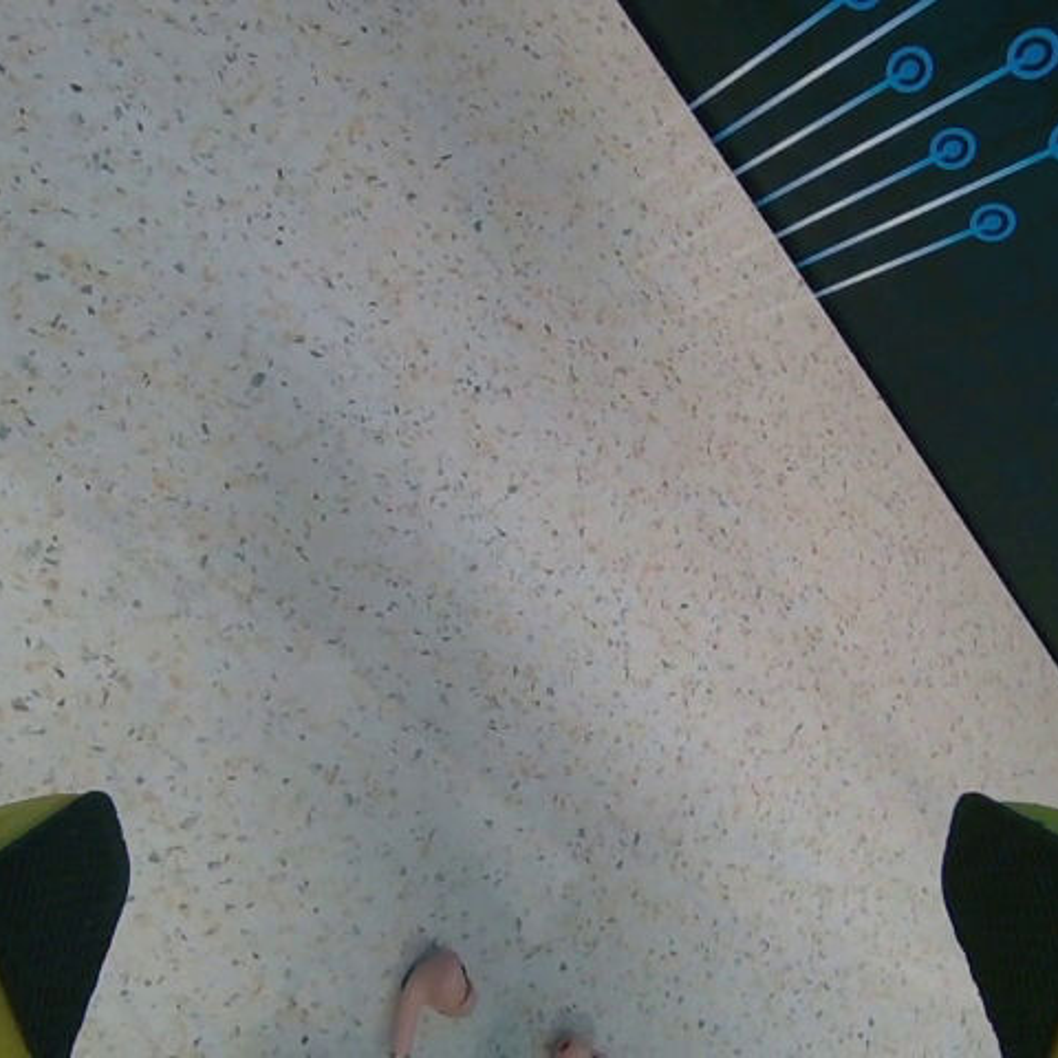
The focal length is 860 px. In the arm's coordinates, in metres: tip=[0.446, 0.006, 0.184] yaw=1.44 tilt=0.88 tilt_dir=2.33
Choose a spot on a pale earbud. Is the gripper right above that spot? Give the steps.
Pale earbud: at (430, 999)
Going straight down, the gripper lands at: (151, 739)
Error right in the picture ≈ 0.083 m
Error up in the picture ≈ -0.080 m
Picture right, in the arm's axes = (cos(yaw), sin(yaw)) = (cos(1.44), sin(1.44)) = (0.130, 0.991)
Picture up, in the arm's axes = (-sin(yaw), cos(yaw)) = (-0.991, 0.130)
Move = error right * picture right + error up * picture up = 0.083 * (0.130, 0.991) + (-0.080) * (-0.991, 0.130) = (0.090, 0.072) m
Target = tip + move = (0.446, 0.006) + (0.090, 0.072) = (0.536, 0.078) m
Length of the move = sqrt(0.090^2 + 0.072^2) = 0.115 m
Lined up (within 0.02 m)? 0.115 >= 0.02, so no
